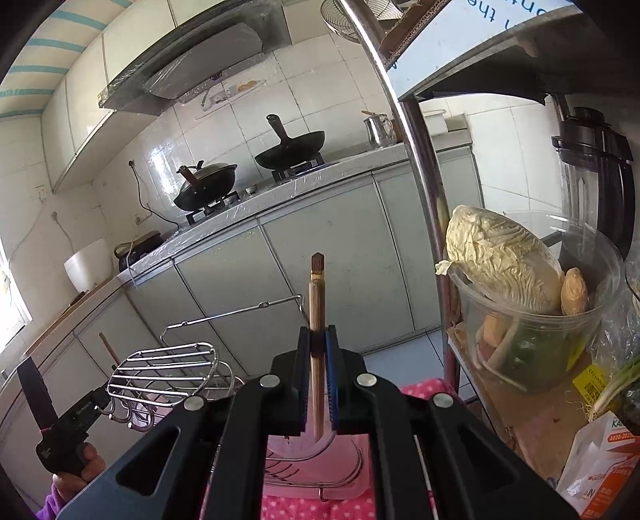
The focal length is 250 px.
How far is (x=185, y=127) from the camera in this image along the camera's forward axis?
3.582ft

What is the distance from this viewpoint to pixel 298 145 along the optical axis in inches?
32.44

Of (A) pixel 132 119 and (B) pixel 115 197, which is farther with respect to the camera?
(B) pixel 115 197

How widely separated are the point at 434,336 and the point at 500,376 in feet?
2.647

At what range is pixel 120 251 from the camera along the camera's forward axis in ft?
3.289

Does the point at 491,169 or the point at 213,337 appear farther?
the point at 213,337

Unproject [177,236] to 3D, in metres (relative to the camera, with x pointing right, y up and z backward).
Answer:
(-0.536, 0.137, -0.826)

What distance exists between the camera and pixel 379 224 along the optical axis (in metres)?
0.766

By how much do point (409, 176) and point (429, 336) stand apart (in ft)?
2.220

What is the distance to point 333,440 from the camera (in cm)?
15.7

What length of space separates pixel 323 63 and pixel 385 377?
1.537 metres

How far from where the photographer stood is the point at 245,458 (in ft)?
0.150

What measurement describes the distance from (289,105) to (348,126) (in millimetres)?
331

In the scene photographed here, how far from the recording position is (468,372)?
0.908 ft

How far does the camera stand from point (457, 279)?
23.0cm

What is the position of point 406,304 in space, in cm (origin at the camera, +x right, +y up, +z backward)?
(33.9, -12.4, -89.8)

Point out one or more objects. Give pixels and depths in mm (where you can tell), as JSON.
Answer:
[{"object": "wire dish rack", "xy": [168, 372]}, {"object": "light bamboo chopstick", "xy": [317, 320], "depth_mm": 117}, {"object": "clear tub", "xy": [536, 320]}]

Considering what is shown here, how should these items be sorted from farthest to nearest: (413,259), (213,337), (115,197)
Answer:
(115,197)
(213,337)
(413,259)
